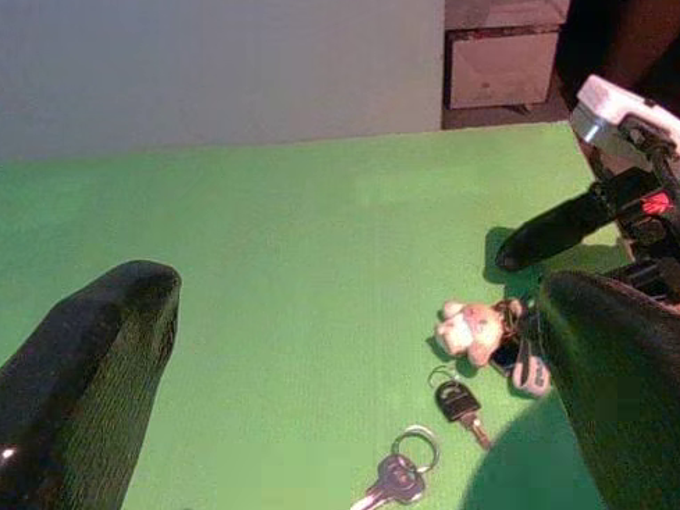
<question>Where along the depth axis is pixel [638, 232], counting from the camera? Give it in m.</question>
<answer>0.30</answer>
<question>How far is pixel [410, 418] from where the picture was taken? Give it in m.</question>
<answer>0.31</answer>
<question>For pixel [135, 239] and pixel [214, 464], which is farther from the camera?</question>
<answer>pixel [135, 239]</answer>
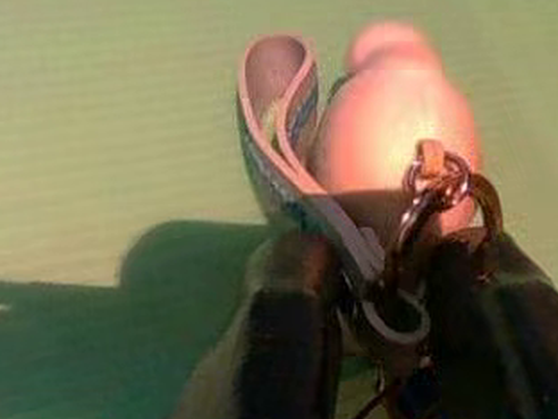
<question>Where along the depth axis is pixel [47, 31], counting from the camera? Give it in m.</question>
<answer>0.13</answer>
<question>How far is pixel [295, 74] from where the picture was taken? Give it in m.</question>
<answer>0.14</answer>
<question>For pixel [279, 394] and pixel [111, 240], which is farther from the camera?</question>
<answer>pixel [111, 240]</answer>
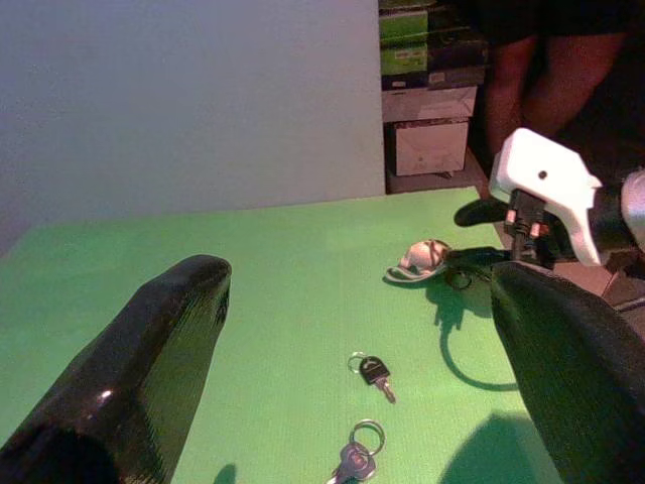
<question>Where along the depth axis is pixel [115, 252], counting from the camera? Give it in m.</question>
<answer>0.49</answer>
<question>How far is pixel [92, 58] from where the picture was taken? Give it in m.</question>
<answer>0.41</answer>
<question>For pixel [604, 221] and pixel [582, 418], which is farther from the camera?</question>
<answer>pixel [604, 221]</answer>
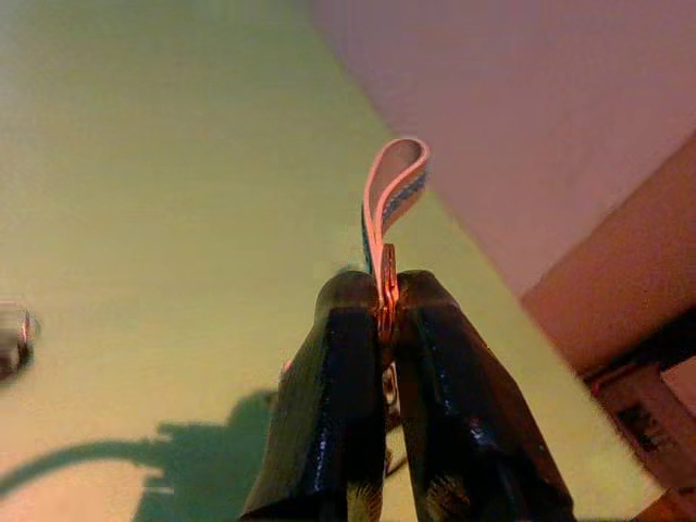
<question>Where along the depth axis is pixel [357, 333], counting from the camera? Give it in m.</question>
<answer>0.07</answer>
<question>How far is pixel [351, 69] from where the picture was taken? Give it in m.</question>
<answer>0.37</answer>
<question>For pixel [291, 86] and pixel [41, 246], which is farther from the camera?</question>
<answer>pixel [291, 86]</answer>
